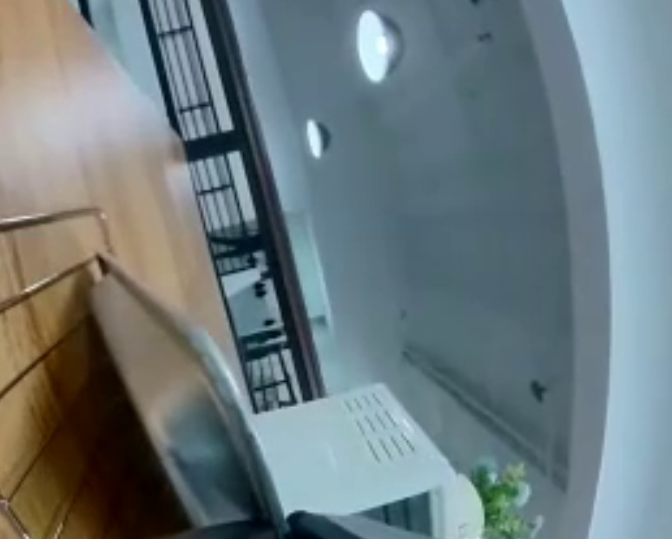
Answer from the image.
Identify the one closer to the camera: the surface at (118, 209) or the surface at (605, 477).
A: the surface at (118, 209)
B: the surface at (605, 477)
A
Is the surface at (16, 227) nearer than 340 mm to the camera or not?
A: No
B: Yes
B
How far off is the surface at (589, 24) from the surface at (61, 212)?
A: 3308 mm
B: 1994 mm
B
